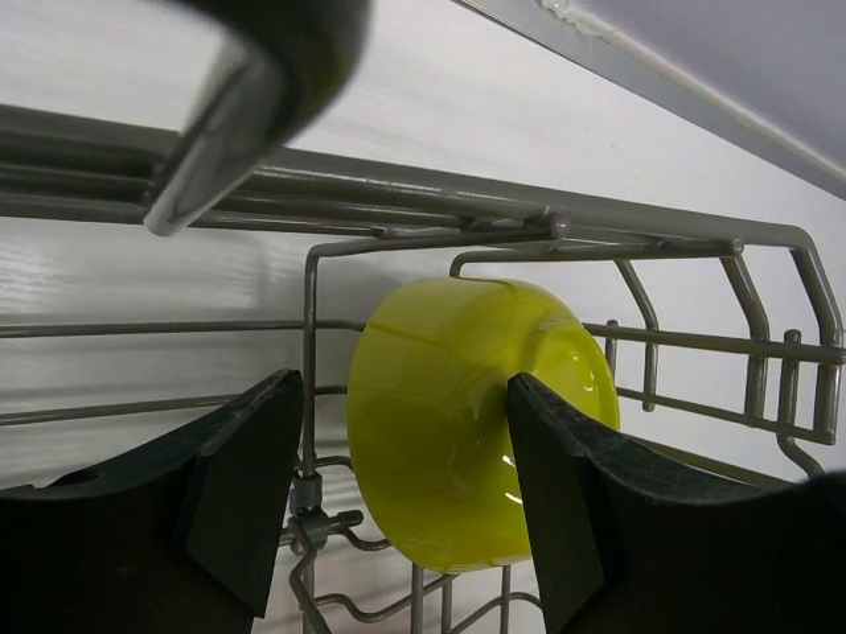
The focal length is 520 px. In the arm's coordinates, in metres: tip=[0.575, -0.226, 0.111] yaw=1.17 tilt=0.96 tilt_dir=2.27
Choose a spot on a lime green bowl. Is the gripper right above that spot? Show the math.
Lime green bowl: pixel (442, 349)
Where the gripper would land: (380, 373)
Offset right in the image ≈ 0.014 m
Offset up in the image ≈ 0.008 m
Image right, in the arm's axes = (cos(yaw), sin(yaw)) = (cos(1.17), sin(1.17)) = (0.390, 0.921)
Image up, in the arm's axes = (-sin(yaw), cos(yaw)) = (-0.921, 0.390)
Move = offset right × image right + offset up × image up = 0.014 × (0.390, 0.921) + 0.008 × (-0.921, 0.390) = (-0.002, 0.016) m
New position = tip + move = (0.575, -0.226) + (-0.002, 0.016) = (0.573, -0.210) m
Length of the move = √((-0.002)² + 0.016²) = 0.016 m
Lined up (within 0.02 m)? 0.016 < 0.02, so yes
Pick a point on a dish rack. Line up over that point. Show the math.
Dish rack: pixel (69, 168)
Where the gripper would land: (380, 373)
Offset right in the image ≈ -0.077 m
Offset up in the image ≈ 0.041 m
Image right, in the arm's axes = (cos(yaw), sin(yaw)) = (cos(1.17), sin(1.17)) = (0.390, 0.921)
Image up, in the arm's axes = (-sin(yaw), cos(yaw)) = (-0.921, 0.390)
Move = offset right × image right + offset up × image up = -0.077 × (0.390, 0.921) + 0.041 × (-0.921, 0.390) = (-0.068, -0.055) m
New position = tip + move = (0.575, -0.226) + (-0.068, -0.055) = (0.507, -0.281) m
Length of the move = √((-0.068)² + (-0.055)²) = 0.087 m
Lined up already (within 0.02 m)? 0.087 ≥ 0.02, so no
